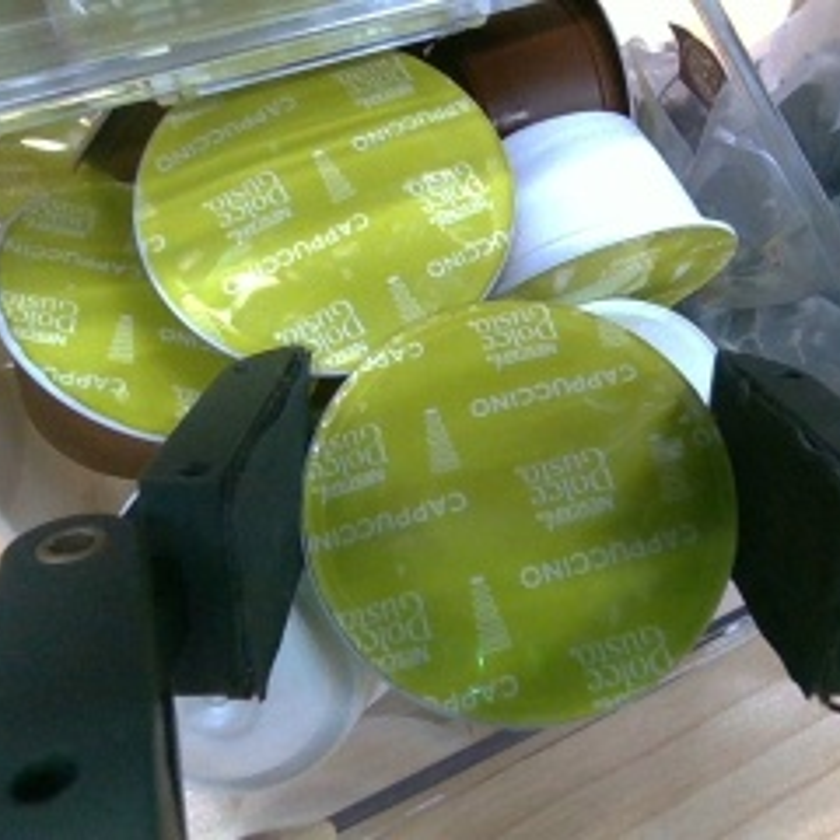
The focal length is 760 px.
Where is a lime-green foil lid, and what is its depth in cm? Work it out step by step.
Location: (519, 491)
Edges: (306, 514), (733, 514)
Size in the image = 733 - 306 = 427 px
True size ≈ 4.6 cm
Distance = focal length · true size / size in the image = 760 · 4.6 / 427 = 8.2 cm
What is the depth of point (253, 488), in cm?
7.3
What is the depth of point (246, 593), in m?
0.072
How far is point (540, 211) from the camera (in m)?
0.116
